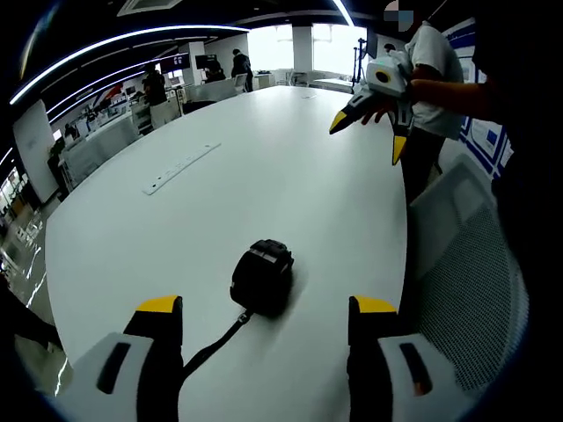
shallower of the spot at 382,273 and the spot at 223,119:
The spot at 382,273
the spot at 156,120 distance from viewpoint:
2198 millimetres
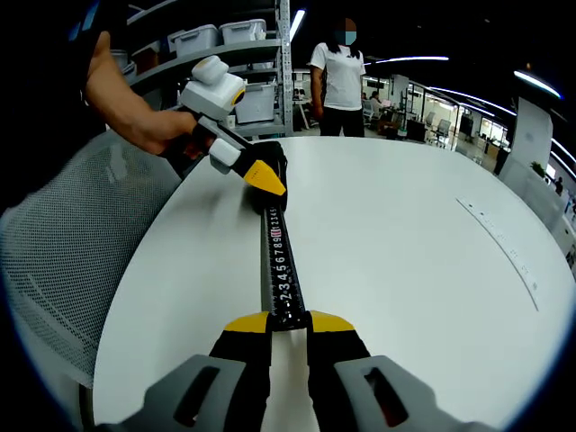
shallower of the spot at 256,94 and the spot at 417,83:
The spot at 256,94
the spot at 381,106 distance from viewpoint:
3927 millimetres
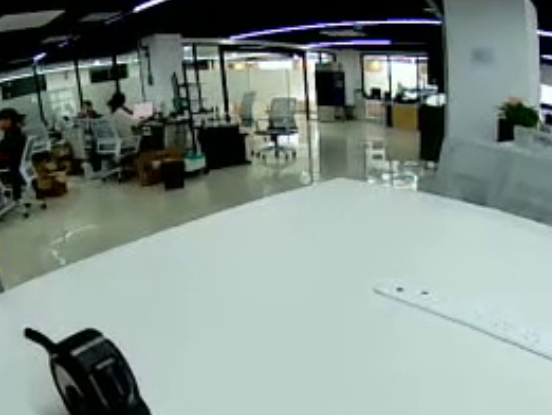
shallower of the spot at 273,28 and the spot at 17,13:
The spot at 17,13
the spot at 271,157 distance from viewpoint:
5556 millimetres
